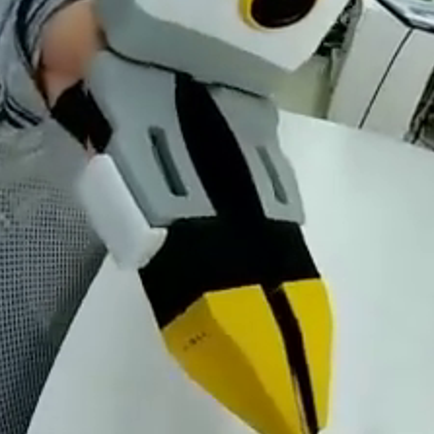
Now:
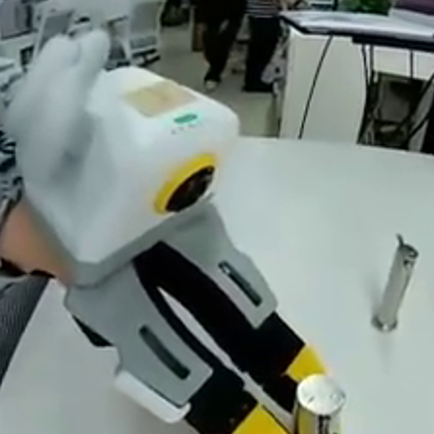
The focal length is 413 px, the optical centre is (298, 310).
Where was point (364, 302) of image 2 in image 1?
out of view
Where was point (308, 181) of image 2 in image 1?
[389, 188]
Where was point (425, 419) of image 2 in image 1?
out of view
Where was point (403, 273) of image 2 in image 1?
out of view
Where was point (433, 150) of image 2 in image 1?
out of view
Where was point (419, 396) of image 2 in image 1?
out of view
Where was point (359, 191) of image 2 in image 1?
out of view
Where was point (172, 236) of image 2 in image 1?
moved
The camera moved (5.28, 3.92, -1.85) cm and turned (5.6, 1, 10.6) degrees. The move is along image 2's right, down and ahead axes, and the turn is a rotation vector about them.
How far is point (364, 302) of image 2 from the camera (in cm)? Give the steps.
Match in image 1: out of view, so can't triangulate
Depth by eye ≈ 29.8 cm
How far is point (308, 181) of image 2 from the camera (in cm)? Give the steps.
Match in image 1: (389, 188)
Lens distortion: too large to triangulate
Depth by eye ≈ 42.6 cm
